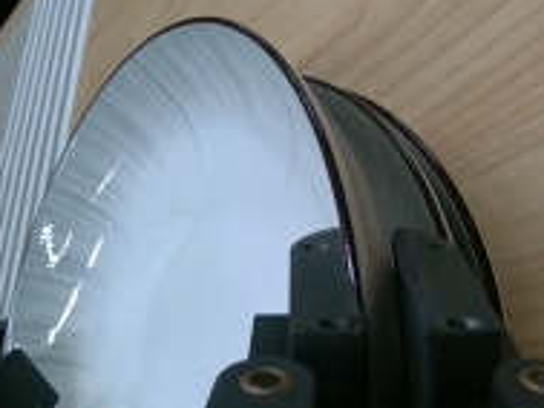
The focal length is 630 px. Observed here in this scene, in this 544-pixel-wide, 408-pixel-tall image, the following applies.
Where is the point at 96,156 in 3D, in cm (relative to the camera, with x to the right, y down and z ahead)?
(-5.7, -1.5, 20.9)

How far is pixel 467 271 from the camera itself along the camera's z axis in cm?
8.5

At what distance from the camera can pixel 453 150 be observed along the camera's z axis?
16.0cm

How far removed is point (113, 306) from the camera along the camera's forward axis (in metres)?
0.22

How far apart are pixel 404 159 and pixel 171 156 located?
10.0cm

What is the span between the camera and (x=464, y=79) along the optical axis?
0.17 m

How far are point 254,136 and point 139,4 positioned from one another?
245mm

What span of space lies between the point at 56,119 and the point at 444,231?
1.304 ft

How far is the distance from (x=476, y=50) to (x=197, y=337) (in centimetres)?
11.5

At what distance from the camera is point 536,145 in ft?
0.46

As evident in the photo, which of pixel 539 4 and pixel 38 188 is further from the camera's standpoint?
pixel 38 188

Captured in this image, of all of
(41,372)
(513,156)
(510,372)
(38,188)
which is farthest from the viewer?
(38,188)

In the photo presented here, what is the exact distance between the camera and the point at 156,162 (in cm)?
20.2

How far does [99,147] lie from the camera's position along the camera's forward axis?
0.21 meters

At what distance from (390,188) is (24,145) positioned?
0.44m

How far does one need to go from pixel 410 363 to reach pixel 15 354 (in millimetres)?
153

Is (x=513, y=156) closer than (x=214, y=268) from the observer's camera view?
Yes

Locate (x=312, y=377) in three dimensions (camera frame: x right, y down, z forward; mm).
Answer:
(5, 20, 69)

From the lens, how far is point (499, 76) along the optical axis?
0.16 m

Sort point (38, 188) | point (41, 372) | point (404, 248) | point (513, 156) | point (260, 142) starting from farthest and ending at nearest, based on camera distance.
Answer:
point (38, 188)
point (41, 372)
point (260, 142)
point (513, 156)
point (404, 248)

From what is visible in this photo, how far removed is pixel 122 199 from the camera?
21.1 centimetres

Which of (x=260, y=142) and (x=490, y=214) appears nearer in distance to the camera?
(x=490, y=214)

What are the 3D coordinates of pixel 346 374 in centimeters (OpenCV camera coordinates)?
(0.9, 2.1, 7.4)
